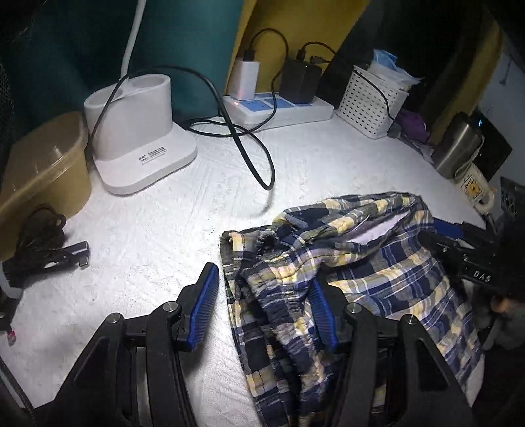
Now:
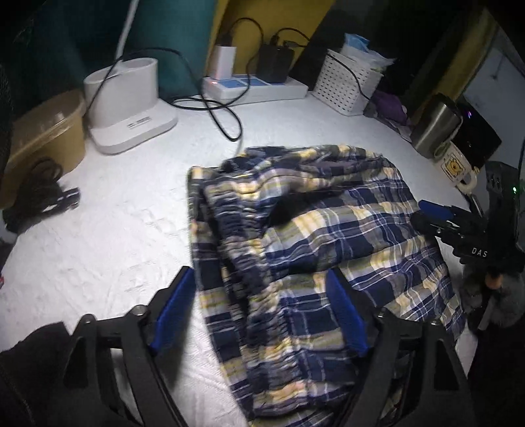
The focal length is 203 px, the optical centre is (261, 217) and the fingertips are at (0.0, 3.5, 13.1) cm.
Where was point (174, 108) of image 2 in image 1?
[192, 135]
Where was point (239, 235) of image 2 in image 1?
[286, 321]
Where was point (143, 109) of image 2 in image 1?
[156, 137]
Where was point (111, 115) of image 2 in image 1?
[119, 145]
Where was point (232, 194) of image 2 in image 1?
[274, 282]
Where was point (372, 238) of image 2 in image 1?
[403, 297]
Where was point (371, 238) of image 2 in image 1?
[402, 297]
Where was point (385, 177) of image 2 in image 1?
[415, 223]
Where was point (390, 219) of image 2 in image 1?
[420, 273]
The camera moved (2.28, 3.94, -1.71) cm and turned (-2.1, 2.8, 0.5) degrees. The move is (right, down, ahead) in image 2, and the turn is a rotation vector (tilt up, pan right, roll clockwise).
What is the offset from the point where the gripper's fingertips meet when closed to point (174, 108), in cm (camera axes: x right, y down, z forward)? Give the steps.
Match in image 1: (192, 135)
Lens distortion: too large to triangulate
Depth by eye ≈ 19.9 cm
Right of the camera ≈ -10.4 cm
Down from the camera ≈ -13.0 cm
From the fingertips = (right, down, depth) - fingertips = (-10.4, -13.0, 19.9) - (0.0, 3.5, 13.1) = (-10.4, -16.5, 6.8) cm
Between the fingers? no
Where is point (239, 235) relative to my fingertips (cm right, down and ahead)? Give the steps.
Match in image 1: (286, 321)
Lens distortion: too large to triangulate
Depth by eye ≈ 11.2 cm
Right of the camera = (x - centre x) · depth / focal length = (239 - 261) · 11.2 / 203 = -1.2 cm
Down from the camera = (y - centre y) · depth / focal length = (235 - 217) · 11.2 / 203 = 1.0 cm
From the fingertips = (right, down, depth) - fingertips = (-1.2, 1.0, 11.2) - (0.0, 3.5, 13.1) = (-1.2, -2.5, -1.9) cm
Between the fingers? no
